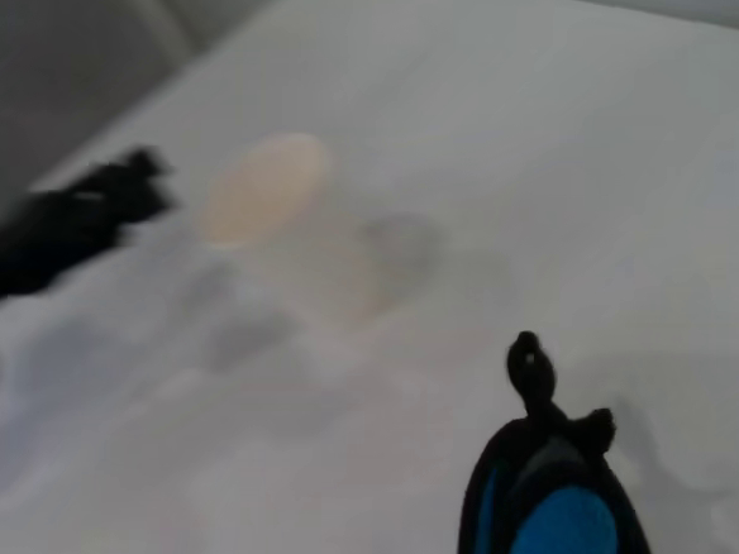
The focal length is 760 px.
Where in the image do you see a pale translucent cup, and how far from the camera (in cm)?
(x=286, y=224), 32.9cm
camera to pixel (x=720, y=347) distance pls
31.0cm
